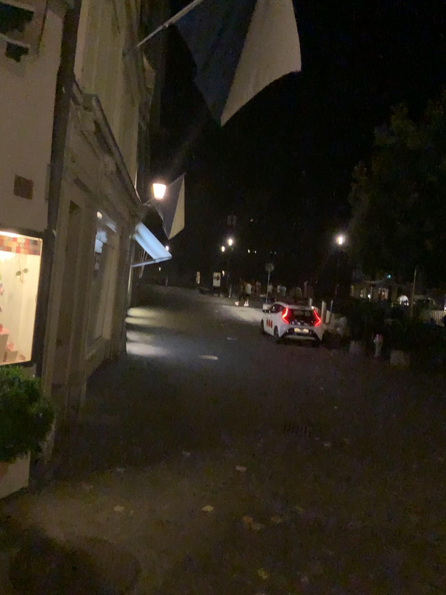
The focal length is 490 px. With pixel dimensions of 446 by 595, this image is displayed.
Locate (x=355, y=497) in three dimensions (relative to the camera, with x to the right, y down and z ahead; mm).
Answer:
(1138, 1761, 4219)

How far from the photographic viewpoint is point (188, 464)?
4.62m

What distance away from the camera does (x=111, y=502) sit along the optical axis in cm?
365

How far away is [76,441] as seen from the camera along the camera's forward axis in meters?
4.93

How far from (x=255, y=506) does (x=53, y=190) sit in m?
2.89

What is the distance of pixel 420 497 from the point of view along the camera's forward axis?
14.3 ft

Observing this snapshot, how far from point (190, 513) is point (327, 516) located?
1069 millimetres

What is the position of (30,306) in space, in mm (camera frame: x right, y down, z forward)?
(-1448, 119, 3727)

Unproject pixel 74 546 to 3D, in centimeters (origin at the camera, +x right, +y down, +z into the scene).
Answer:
(-89, 153, 297)

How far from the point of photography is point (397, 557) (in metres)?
3.28

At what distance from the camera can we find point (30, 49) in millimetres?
3281

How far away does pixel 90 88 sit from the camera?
4648 mm

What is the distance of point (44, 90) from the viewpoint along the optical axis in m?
3.57

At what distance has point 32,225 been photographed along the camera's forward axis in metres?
3.60

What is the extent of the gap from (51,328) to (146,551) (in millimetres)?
2061

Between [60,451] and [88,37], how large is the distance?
385cm
